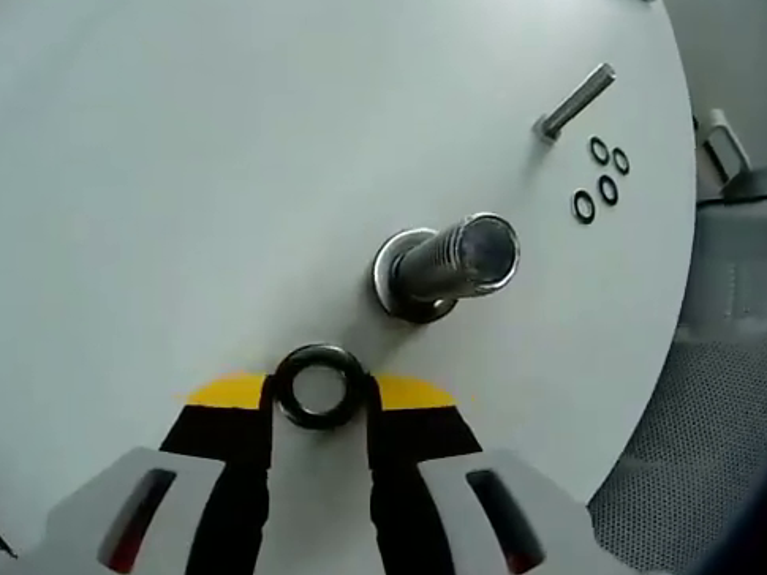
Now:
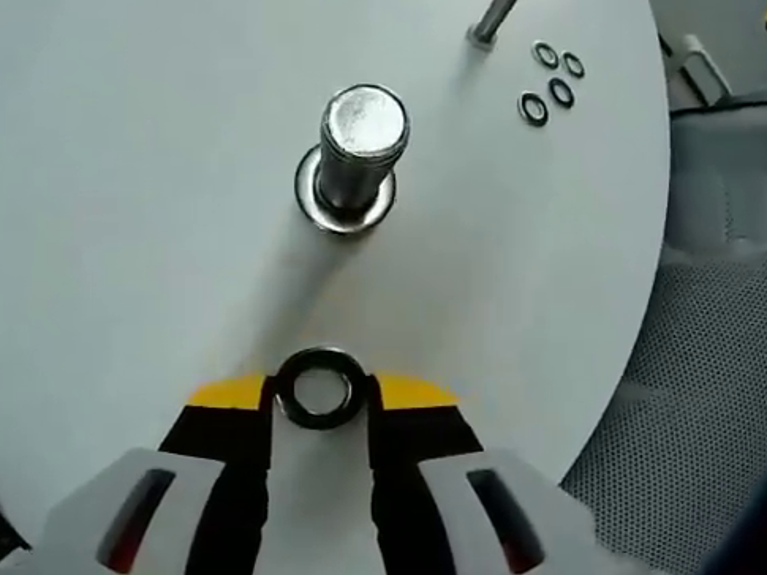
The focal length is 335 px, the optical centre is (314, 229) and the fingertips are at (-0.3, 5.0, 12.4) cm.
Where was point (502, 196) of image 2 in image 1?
[547, 290]
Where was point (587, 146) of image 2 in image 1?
[624, 243]
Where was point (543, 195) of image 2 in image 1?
[581, 289]
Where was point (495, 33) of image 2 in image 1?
[560, 129]
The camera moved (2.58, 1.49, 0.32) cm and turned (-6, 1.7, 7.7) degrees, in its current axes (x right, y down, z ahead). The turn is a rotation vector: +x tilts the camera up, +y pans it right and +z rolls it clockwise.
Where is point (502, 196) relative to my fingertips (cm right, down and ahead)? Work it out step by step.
Match in image 1: (547, 290)
Lens distortion: too large to triangulate
Depth ≈ 13.1 cm
Right of the camera ≈ 8.3 cm
Down from the camera ≈ -1.4 cm
From the fingertips = (right, down, depth) − fingertips = (8.3, -1.4, 13.1) − (-0.3, 5.0, 12.4) = (8.6, -6.4, 0.7) cm
Would the fingertips close on that exact spot? no
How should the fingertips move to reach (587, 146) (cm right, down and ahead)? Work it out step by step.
Match in image 1: (624, 243)
Lens distortion: too large to triangulate
Depth ≈ 13.4 cm
Right of the camera ≈ 15.0 cm
Down from the camera ≈ -4.6 cm
From the fingertips = (right, down, depth) − fingertips = (15.0, -4.6, 13.4) − (-0.3, 5.0, 12.4) = (15.3, -9.6, 1.0) cm
Would the fingertips close on that exact spot? no
